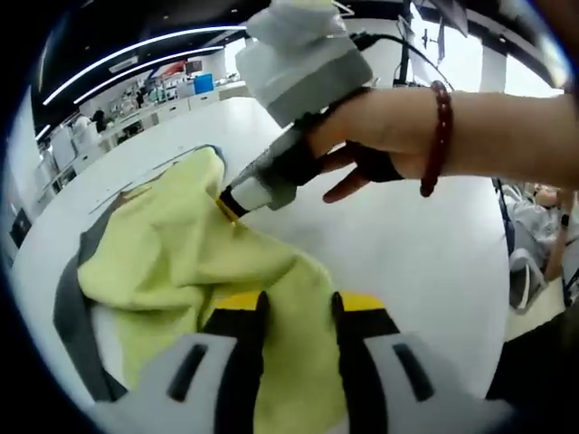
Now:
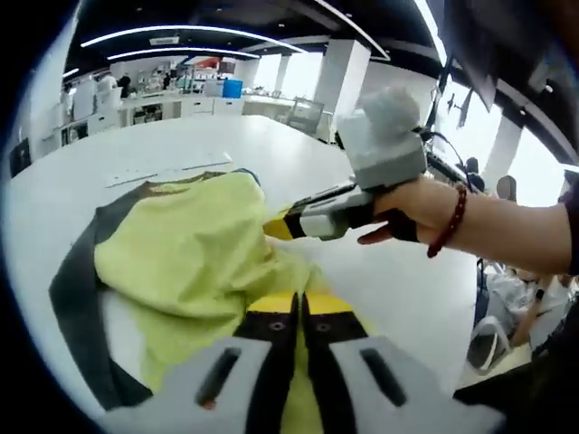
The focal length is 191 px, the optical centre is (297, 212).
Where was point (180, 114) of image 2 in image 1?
[157, 123]
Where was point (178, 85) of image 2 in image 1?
[152, 99]
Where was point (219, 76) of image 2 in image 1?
[188, 77]
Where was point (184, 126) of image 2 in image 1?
[157, 131]
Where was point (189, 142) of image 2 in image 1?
[161, 143]
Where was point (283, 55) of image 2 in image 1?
[247, 38]
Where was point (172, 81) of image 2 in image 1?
[145, 98]
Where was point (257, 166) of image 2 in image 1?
[226, 141]
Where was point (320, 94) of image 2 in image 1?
hidden
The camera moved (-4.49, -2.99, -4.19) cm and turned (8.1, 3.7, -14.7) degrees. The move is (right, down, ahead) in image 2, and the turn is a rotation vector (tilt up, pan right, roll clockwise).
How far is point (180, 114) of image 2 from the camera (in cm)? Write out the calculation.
Same point in image 1: (157, 123)
Lens distortion: too large to triangulate
Estimated depth ≈ 168.8 cm
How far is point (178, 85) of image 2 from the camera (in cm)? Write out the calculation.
Same point in image 1: (152, 99)
Lens distortion: too large to triangulate
Estimated depth ≈ 374.9 cm
